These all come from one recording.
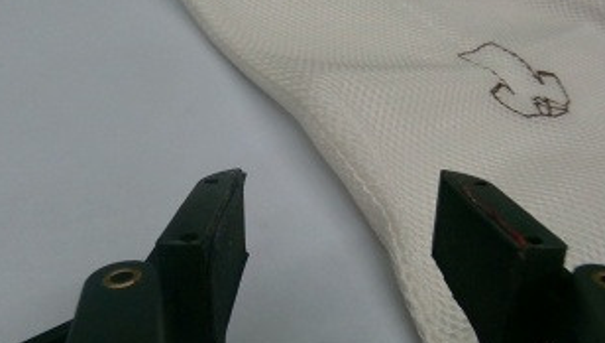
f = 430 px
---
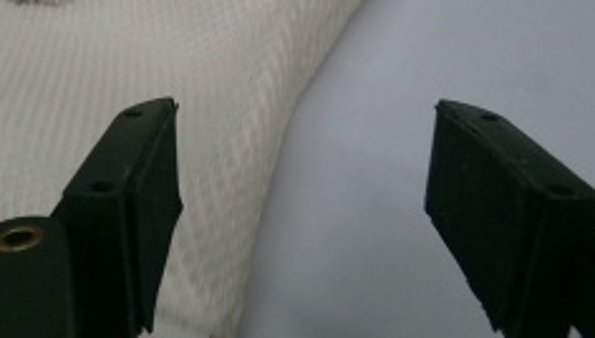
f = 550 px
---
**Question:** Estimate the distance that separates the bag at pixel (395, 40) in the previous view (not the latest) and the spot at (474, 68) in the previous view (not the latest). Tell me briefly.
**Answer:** Straight line: 0.052 m.

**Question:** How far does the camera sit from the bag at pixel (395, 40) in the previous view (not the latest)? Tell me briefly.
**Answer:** I'd say 0.276 m.

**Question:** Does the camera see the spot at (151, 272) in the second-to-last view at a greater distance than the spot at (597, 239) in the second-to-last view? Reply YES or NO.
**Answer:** NO

